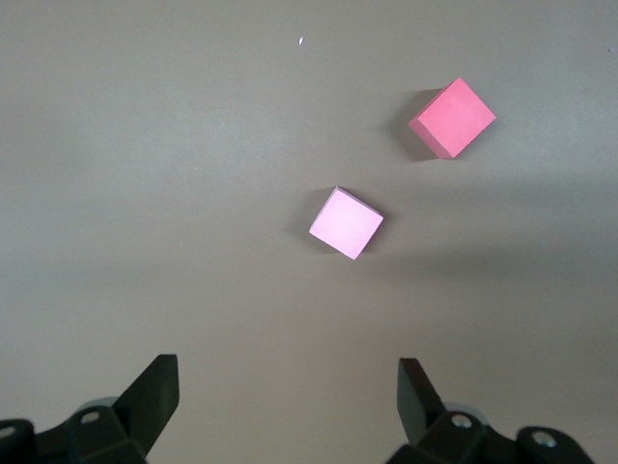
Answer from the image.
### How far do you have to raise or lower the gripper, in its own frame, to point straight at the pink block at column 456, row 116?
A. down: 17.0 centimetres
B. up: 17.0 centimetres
B. up: 17.0 centimetres

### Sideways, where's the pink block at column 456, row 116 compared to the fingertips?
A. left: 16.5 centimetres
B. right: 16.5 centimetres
B. right: 16.5 centimetres

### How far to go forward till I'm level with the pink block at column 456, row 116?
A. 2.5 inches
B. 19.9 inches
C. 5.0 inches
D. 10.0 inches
D. 10.0 inches

